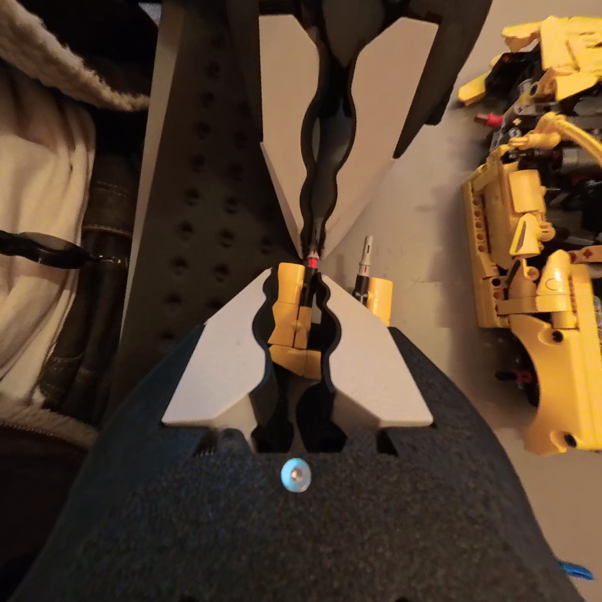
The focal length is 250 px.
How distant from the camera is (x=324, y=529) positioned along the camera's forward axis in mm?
43

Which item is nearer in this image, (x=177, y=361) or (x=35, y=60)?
(x=177, y=361)

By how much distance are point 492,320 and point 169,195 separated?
0.689ft

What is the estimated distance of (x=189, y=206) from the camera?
15.2 centimetres

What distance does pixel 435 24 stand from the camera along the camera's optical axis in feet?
0.281

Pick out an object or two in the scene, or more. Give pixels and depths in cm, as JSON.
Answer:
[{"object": "similar grey pin", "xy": [367, 254], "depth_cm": 14.9}, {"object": "black perforated strip", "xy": [208, 195], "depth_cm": 15.4}, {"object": "yellow U-shaped sub-assembly", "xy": [289, 313], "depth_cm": 14.4}]

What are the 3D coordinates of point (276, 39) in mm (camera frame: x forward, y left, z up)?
(97, 10, 101)

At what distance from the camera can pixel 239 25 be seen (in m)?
0.097

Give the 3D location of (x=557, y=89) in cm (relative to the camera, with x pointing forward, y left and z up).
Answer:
(13.7, -13.8, 11.4)

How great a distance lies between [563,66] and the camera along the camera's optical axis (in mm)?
140

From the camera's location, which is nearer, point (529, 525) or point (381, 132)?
point (529, 525)

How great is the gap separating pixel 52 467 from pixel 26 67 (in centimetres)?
24.6

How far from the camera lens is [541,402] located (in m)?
0.124

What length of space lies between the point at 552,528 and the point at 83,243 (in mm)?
372

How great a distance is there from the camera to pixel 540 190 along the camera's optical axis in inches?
5.34

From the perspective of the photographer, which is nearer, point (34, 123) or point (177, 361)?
point (177, 361)

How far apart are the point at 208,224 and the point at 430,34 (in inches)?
5.03

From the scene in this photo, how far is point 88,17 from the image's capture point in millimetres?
175
